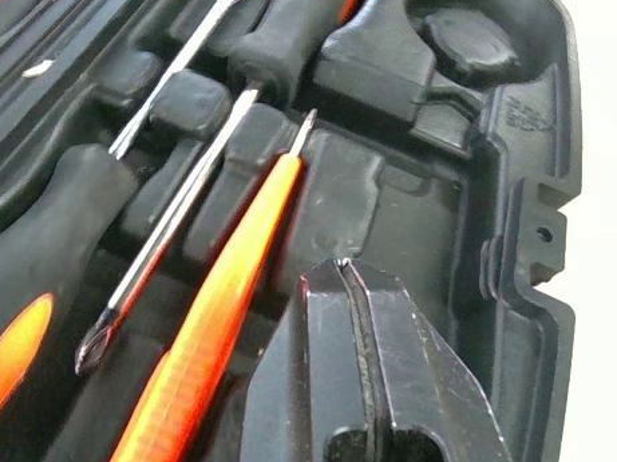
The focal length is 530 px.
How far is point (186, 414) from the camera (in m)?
0.101
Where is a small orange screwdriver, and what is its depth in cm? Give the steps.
Location: (200, 390)
Opposite edges: (165, 354), (220, 381)
Apparent span = sqrt((220 - 165)^2 + (381 - 354)^2) = 61 px
Actual span ≈ 1.3 cm
Depth = focal length * actual span / apparent span = 530 * 1.3 / 61 = 11.3 cm
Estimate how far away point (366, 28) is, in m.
0.170
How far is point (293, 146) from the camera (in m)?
0.145
